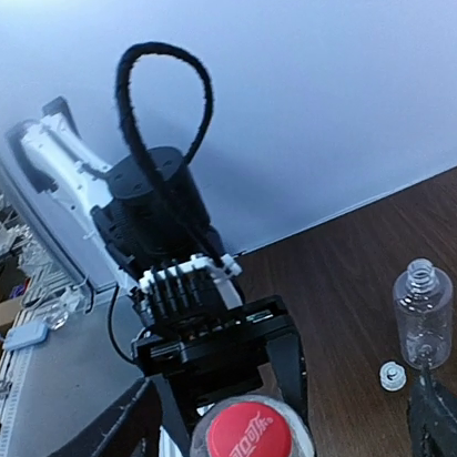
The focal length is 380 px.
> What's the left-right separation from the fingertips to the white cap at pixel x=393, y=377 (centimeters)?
right 14.1 centimeters
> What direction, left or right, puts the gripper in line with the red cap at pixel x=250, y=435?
left
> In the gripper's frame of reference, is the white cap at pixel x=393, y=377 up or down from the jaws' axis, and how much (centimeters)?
down 28.6 centimeters
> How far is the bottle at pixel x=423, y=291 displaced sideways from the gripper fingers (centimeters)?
right 14.5 centimeters
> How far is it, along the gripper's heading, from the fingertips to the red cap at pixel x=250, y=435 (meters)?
around 0.007 meters
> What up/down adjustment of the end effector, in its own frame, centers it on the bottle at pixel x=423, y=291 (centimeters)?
down 14.3 centimeters
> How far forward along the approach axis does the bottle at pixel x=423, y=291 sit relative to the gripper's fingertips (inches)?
around 9.1 inches
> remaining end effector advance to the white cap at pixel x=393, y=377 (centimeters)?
around 23.8 centimeters
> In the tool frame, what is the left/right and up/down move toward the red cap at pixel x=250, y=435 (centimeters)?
left 1.2 centimeters, down 3.1 centimeters
